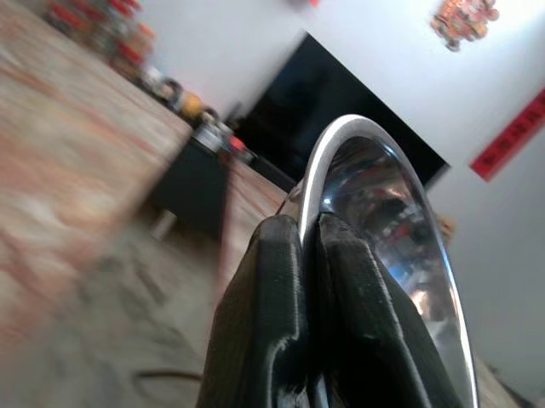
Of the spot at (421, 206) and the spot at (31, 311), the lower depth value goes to the spot at (421, 206).
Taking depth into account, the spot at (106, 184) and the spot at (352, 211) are 34.9 cm apart.
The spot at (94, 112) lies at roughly 58.7 cm from the camera.
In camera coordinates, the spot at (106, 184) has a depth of 42.6 cm.
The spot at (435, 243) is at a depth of 20.5 cm.
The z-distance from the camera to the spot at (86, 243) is 32.1 cm.
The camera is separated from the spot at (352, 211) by 18.5 cm.
